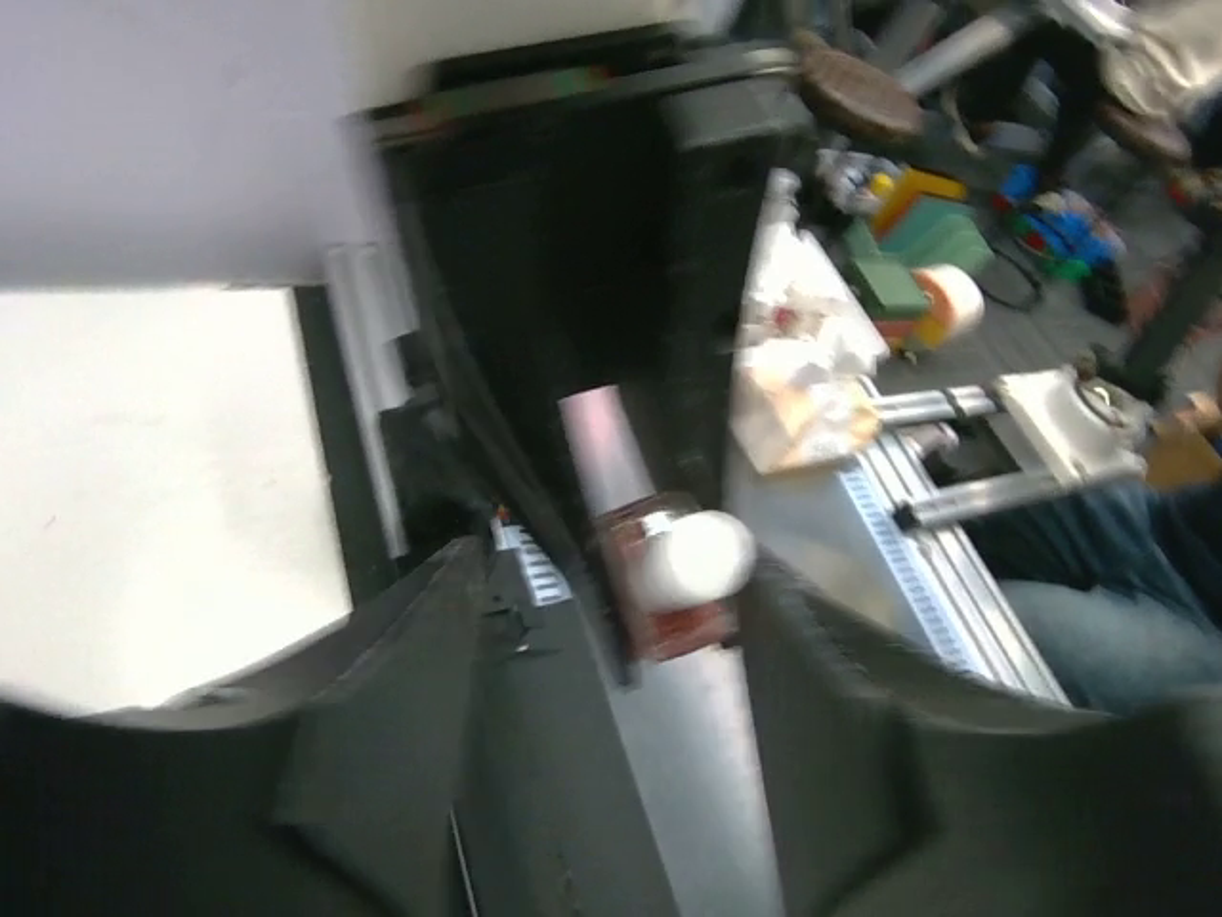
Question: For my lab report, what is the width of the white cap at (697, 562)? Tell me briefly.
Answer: Around 0.6 in, I'd say.

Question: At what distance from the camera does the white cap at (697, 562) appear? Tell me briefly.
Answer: Looks like 5.3 in.

